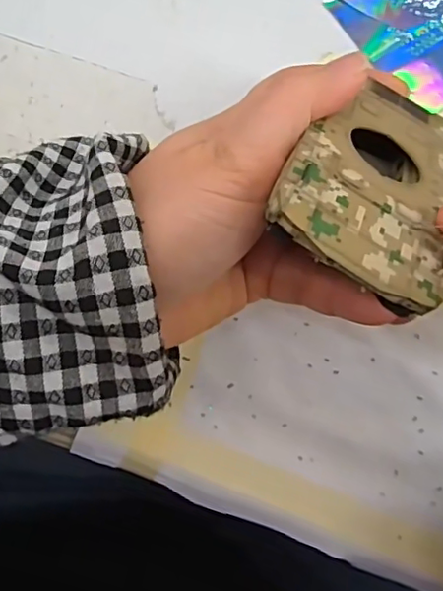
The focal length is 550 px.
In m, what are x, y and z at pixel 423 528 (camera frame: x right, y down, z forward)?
(0.078, 0.088, 0.255)

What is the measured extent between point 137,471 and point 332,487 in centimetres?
7.9

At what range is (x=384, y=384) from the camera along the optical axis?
0.256m

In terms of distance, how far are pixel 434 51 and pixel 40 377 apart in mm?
228

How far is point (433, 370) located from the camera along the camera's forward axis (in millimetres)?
257

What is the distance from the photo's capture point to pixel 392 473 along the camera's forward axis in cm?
25.5

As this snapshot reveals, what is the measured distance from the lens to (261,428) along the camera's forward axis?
0.816ft

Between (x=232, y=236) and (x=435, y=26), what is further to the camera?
(x=435, y=26)

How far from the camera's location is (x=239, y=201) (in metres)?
0.158

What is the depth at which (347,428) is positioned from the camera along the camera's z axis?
0.833 ft

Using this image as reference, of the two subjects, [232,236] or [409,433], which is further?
[409,433]

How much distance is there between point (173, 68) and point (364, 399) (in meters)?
0.167

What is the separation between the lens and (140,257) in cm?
14.8

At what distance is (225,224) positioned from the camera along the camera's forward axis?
0.159 metres

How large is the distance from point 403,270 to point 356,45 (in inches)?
6.12

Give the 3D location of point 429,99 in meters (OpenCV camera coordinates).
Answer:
(0.097, -0.092, 0.258)

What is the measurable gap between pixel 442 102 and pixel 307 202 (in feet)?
0.510

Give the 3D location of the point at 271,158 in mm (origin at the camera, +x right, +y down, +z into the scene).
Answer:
(14, -40, 158)

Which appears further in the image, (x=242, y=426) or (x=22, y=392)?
(x=242, y=426)

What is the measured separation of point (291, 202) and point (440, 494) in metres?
0.166

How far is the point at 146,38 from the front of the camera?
24.2cm
